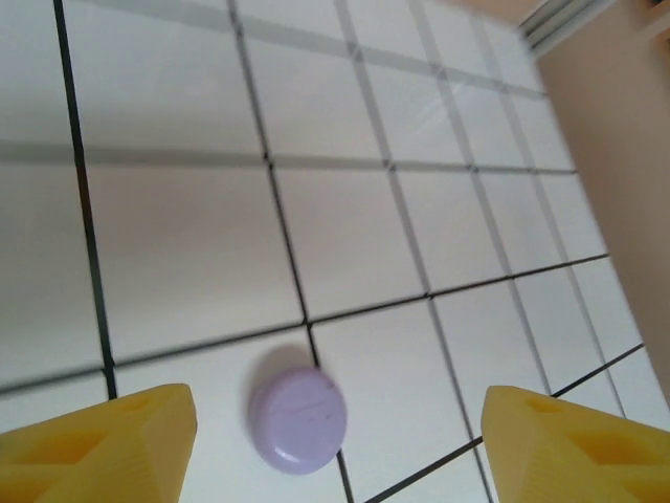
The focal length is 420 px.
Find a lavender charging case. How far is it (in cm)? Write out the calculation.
Position in the image: (298, 409)
Opposite edges: (271, 380), (327, 463)
Span in the image = √((327 − 271)² + (463 − 380)²) = 100 px
Real span ≈ 4.7 cm
Distance = focal length × real span ÷ span in the image = 420 × 4.7 ÷ 100 = 19.7 cm
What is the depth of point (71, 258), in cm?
18.1
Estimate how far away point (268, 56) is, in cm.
27.8
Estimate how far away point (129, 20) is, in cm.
23.1
